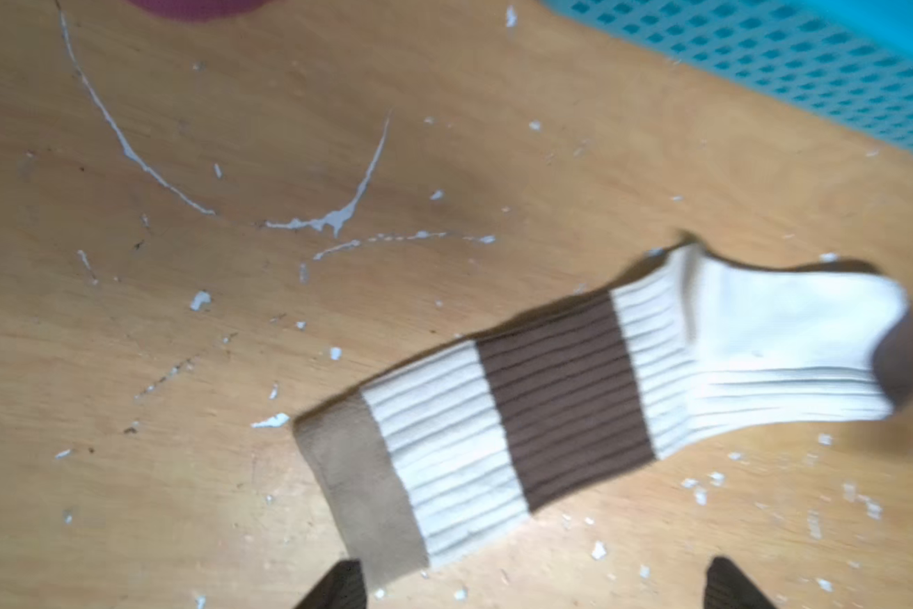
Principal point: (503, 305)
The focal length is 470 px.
Please determine the vector pointing from the gripper's fingertips to the sock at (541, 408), with components in cm along the camera axes (x right, y down, z forward).
(1.0, -1.3, 10.3)

